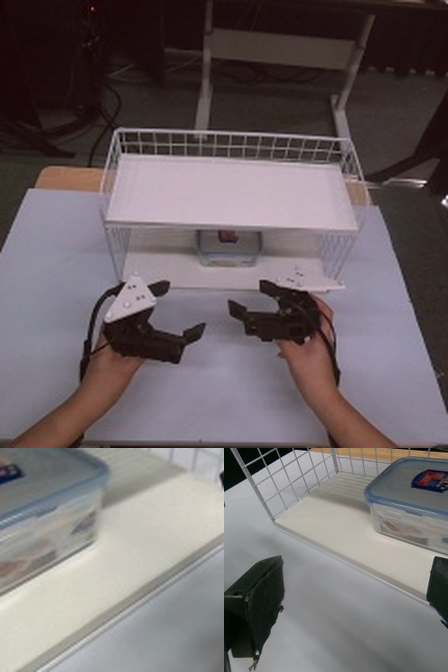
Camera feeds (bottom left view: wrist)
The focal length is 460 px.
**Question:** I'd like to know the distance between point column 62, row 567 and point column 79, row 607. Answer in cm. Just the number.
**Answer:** 3.7

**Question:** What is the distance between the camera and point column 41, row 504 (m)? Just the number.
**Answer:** 0.241

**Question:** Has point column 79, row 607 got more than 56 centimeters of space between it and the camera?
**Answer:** nope

